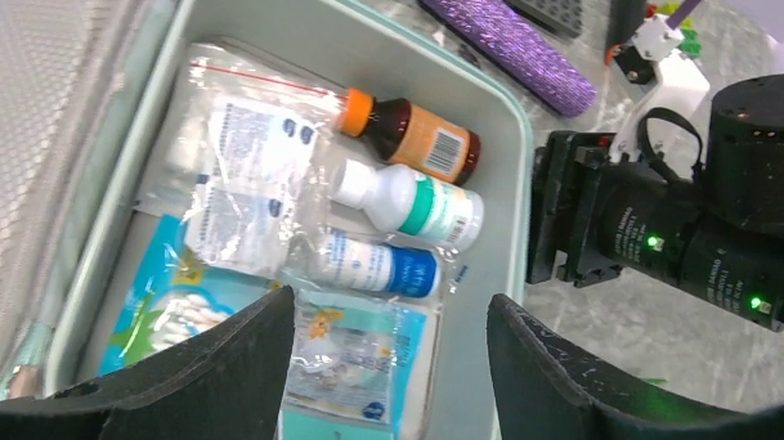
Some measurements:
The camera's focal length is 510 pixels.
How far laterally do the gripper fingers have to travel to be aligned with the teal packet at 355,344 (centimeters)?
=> Roughly 2.7 cm left for the teal packet at 355,344.
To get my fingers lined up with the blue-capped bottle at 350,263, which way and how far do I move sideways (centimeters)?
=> Estimate: 3.1 cm left.
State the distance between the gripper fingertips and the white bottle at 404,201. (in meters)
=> Roughly 0.174 m.
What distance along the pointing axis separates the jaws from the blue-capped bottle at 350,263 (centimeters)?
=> 10.3 cm.
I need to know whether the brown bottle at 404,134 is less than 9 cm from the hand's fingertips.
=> No
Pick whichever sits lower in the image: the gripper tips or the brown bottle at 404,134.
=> In the image, the gripper tips appear lower than the brown bottle at 404,134.
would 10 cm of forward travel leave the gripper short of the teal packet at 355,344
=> No
